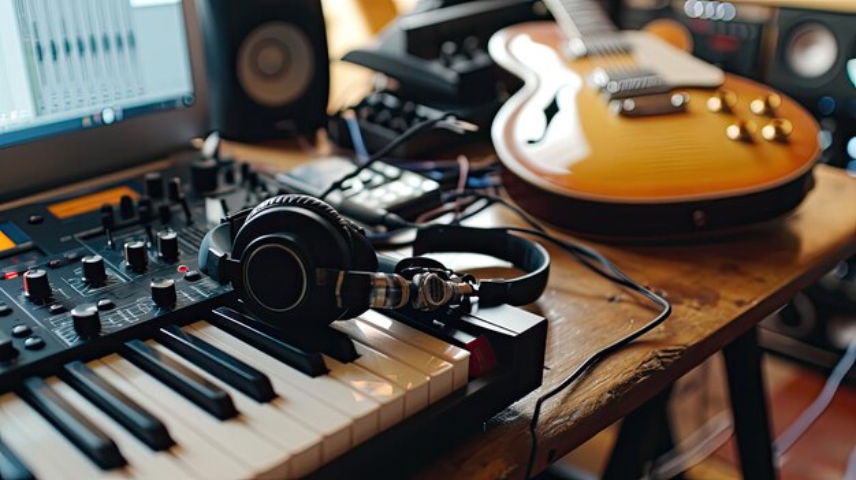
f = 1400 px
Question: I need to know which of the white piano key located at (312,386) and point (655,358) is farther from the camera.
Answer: Point (655,358)

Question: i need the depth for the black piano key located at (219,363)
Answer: Approx. 80.4 cm

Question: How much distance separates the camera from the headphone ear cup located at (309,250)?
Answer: Approx. 81.1 cm

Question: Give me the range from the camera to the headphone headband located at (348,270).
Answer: Approx. 81.9 cm

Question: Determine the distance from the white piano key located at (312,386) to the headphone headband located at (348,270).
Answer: Approx. 7.4 cm

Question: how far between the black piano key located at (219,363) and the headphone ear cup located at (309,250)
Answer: Approx. 8.3 cm

